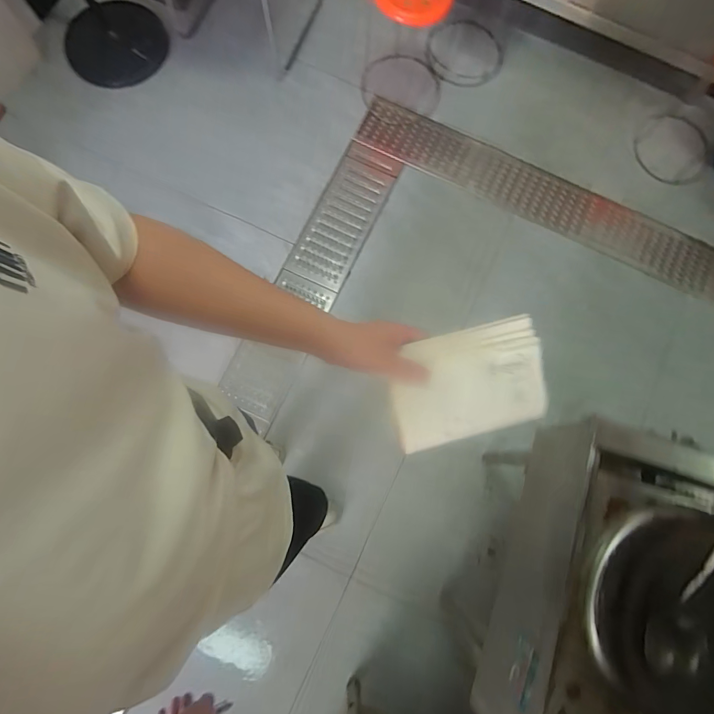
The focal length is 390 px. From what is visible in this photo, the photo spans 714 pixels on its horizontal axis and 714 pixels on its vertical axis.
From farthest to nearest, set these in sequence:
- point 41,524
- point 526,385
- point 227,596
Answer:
point 526,385, point 227,596, point 41,524

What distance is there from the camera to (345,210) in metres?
1.713

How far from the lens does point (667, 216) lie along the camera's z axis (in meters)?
1.798

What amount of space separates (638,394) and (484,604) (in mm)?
1042

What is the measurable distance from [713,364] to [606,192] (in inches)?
36.20

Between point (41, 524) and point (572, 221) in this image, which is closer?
point (41, 524)

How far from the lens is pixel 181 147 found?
6.029 feet

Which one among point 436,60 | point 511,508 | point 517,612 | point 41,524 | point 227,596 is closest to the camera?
point 41,524

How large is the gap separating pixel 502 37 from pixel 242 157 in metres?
1.419

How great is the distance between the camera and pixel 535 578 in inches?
49.62

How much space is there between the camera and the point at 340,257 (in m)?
1.666

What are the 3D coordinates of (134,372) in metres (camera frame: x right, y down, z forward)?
(-0.158, 0.012, 0.288)

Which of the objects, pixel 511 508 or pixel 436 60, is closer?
pixel 511 508

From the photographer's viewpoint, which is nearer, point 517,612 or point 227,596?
point 227,596

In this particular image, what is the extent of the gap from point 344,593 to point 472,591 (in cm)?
46.3

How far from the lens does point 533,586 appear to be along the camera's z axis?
4.081 feet

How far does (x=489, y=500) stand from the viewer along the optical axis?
1.433 metres

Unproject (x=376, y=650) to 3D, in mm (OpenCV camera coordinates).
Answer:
(73, 1039, 1315)

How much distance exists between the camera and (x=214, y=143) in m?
1.868

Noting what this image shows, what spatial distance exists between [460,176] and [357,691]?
6.608ft

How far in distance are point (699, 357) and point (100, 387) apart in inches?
78.05

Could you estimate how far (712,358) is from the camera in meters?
1.488

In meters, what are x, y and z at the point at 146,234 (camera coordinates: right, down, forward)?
(-0.211, -0.122, 0.413)
